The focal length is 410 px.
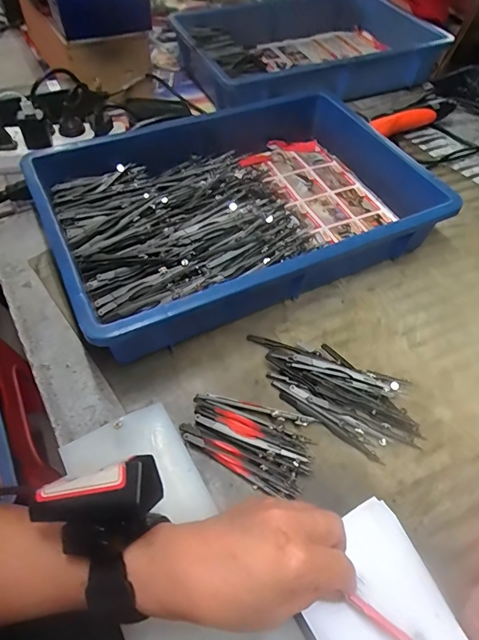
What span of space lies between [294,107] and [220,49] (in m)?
0.232

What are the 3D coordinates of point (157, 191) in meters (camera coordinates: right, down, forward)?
(-0.096, -0.150, 0.482)

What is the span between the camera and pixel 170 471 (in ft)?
1.120

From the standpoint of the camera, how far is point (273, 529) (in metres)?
0.234

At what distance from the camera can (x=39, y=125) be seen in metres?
0.544

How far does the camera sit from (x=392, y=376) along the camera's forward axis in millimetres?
415

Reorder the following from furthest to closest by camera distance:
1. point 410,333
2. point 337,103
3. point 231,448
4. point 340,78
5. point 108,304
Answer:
point 340,78 > point 337,103 > point 410,333 > point 108,304 > point 231,448

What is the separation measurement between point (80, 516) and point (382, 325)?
350 millimetres

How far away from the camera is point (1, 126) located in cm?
56.3

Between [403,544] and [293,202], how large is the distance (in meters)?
0.408

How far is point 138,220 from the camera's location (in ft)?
1.460

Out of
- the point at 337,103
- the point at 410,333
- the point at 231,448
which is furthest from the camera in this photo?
the point at 337,103

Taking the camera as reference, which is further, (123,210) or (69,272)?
(123,210)

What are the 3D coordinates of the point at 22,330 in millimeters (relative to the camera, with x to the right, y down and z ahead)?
(-223, 11, 424)

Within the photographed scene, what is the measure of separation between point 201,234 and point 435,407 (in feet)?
0.974

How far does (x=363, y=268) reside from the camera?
0.495 m

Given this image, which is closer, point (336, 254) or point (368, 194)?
point (336, 254)

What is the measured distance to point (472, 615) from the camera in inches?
10.69

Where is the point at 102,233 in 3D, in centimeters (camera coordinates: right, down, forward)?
(-14.7, -9.3, 44.3)

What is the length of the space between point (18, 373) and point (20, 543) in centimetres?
50.4

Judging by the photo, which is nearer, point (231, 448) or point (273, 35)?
point (231, 448)

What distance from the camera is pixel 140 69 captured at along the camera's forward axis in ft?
2.157

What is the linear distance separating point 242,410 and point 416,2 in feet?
3.597
